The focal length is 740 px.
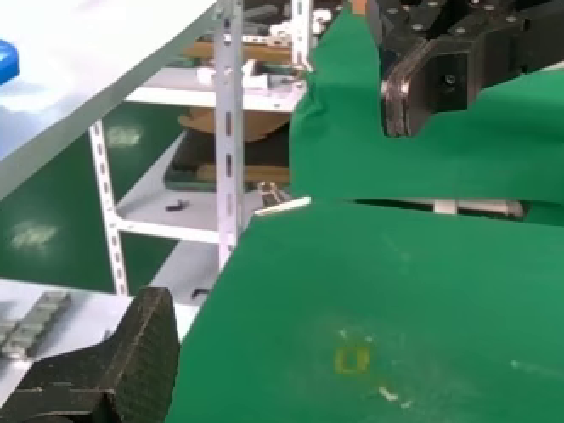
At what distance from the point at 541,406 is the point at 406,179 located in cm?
87.0

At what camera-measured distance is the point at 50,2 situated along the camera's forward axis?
2.131ft

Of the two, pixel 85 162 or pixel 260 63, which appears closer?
pixel 260 63

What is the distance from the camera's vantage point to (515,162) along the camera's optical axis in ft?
4.57

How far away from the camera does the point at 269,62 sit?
5.315ft

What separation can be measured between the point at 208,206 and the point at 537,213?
847 millimetres

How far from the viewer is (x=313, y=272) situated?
801 millimetres

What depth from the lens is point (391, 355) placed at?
0.68m

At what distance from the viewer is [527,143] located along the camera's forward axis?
4.487ft

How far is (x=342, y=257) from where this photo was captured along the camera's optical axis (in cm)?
82.6

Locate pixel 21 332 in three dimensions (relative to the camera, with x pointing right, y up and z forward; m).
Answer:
(-0.299, -0.142, 0.883)

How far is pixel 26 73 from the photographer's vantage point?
0.52 metres

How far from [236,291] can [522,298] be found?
30.0cm

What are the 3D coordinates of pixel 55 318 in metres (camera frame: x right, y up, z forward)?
(-0.269, -0.131, 0.914)

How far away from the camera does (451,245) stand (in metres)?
0.84

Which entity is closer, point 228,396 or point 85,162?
point 228,396

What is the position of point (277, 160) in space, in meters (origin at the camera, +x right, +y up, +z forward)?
(-0.004, 0.132, 1.983)

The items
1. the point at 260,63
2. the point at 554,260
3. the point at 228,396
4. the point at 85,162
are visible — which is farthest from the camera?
the point at 85,162

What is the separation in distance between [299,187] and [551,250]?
719 millimetres

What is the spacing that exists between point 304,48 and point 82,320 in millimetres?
804

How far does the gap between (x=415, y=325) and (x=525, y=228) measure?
0.24m

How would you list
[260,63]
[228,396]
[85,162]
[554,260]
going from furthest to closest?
[85,162], [260,63], [554,260], [228,396]

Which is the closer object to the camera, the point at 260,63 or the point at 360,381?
the point at 360,381
